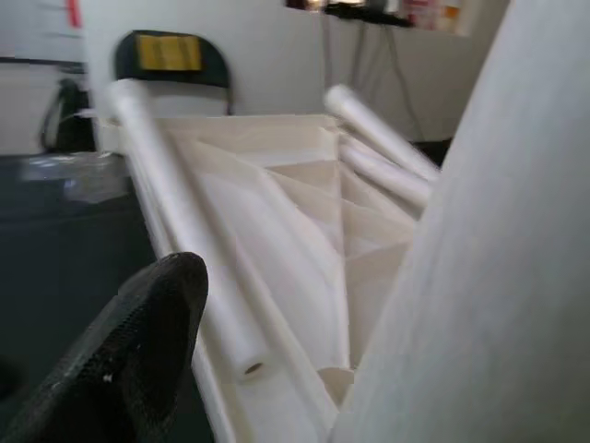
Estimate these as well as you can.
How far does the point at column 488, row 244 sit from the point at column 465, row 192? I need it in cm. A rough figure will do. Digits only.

1

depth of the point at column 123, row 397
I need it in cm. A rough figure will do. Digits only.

6

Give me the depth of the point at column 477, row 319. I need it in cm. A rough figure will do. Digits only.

7

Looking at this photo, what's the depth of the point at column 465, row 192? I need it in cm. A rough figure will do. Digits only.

7

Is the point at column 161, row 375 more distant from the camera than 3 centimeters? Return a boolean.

True

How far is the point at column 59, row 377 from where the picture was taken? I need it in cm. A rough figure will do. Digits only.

6

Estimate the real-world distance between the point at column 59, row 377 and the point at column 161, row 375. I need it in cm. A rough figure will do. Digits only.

2

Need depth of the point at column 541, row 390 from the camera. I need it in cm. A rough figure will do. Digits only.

6

